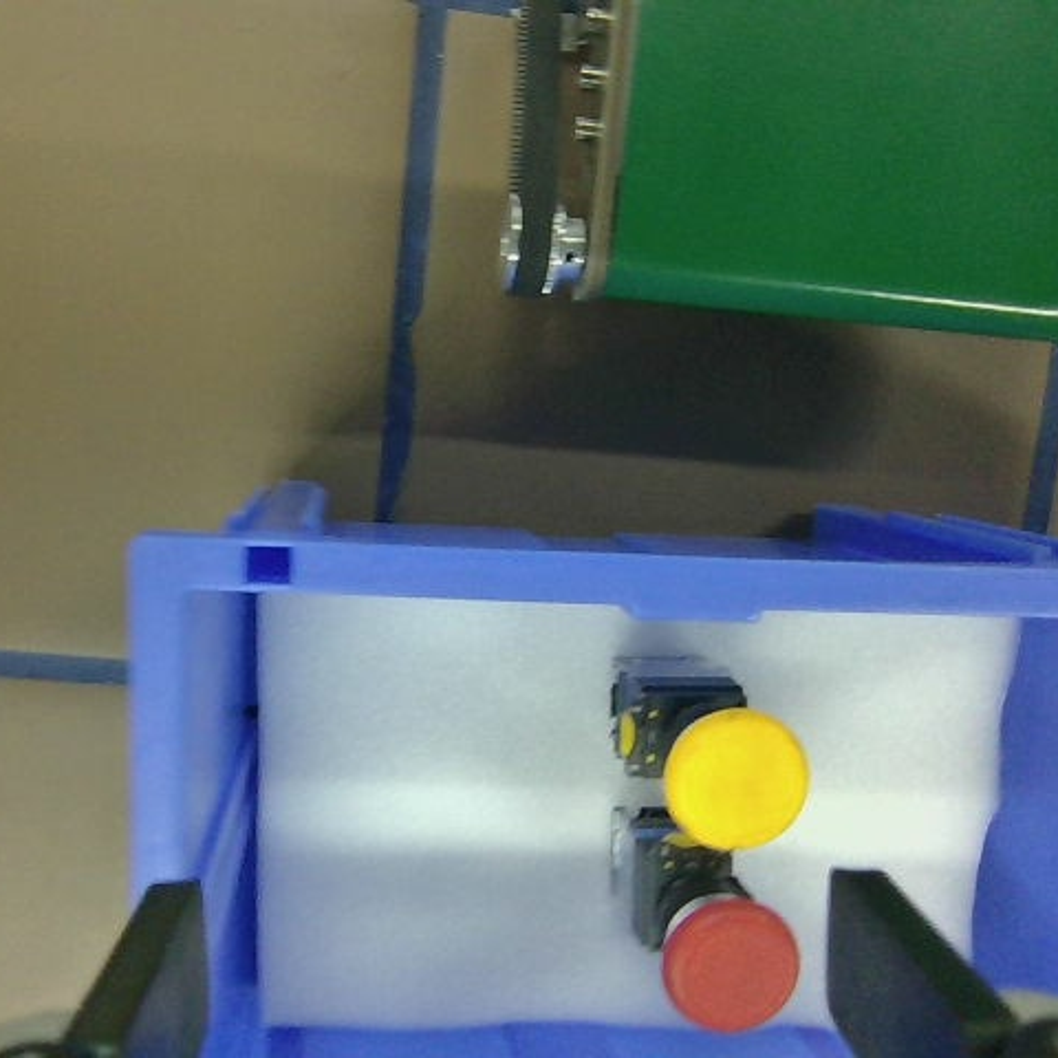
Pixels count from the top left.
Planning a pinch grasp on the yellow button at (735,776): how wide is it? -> 39 millimeters
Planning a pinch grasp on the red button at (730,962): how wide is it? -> 37 millimeters
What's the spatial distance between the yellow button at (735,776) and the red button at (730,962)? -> 52 millimeters
